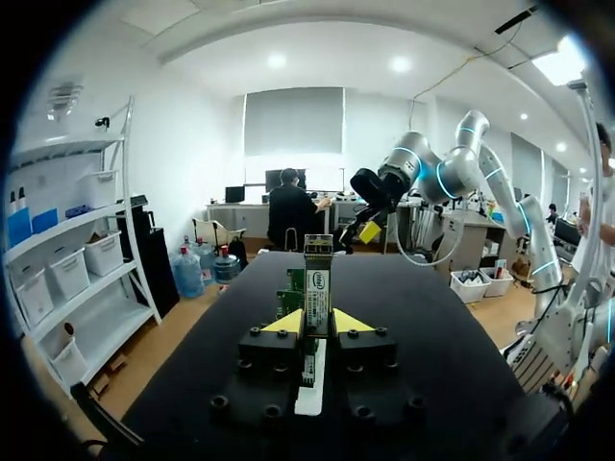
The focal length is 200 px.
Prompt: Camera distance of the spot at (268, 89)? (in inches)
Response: 104 in

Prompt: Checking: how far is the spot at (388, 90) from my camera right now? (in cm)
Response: 248 cm

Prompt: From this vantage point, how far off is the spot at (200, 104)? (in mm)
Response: 2021 mm

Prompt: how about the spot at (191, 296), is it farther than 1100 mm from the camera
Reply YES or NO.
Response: YES

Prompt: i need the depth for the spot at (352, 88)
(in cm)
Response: 259 cm

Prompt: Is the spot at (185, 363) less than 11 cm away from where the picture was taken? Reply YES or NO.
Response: NO

